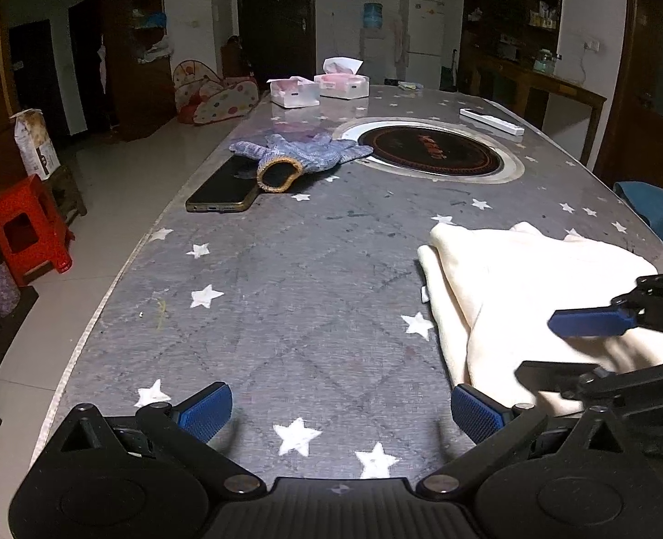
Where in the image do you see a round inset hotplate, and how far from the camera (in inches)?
(431,152), 19.5 in

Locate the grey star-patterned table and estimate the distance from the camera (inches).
(293,279), 10.2 in

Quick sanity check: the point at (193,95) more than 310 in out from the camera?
nope

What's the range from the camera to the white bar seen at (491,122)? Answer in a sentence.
From where the picture was taken, the white bar seen at (491,122) is about 25.2 in away.

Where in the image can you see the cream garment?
(523,292)

